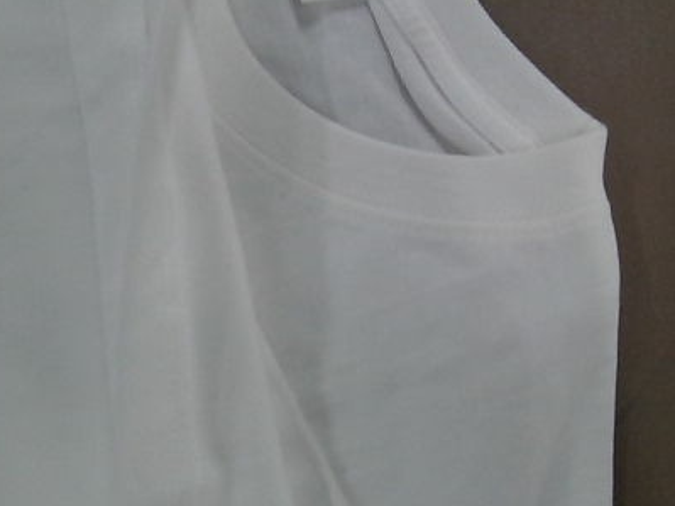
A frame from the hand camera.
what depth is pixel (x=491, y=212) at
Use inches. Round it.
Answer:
about 9 in
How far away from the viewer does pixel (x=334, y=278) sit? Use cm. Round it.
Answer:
about 23 cm
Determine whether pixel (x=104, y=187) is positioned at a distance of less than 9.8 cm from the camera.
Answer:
nope
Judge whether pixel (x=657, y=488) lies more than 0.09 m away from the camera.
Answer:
yep
